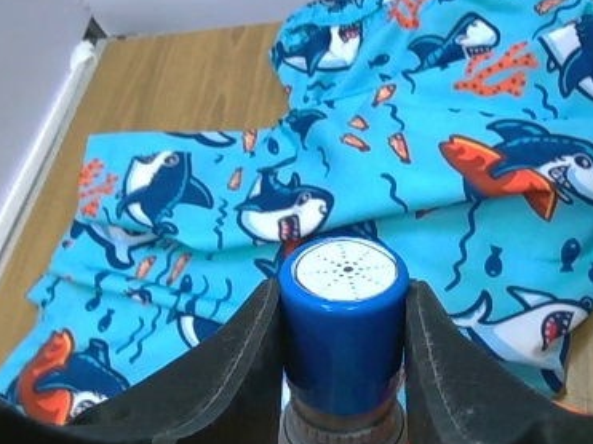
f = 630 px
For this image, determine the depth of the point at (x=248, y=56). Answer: approx. 48.3 centimetres
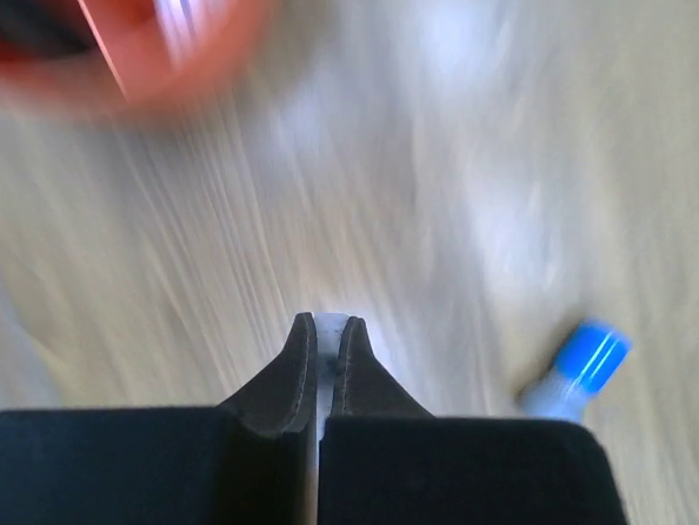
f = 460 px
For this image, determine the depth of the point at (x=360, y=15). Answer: approx. 22.9 centimetres
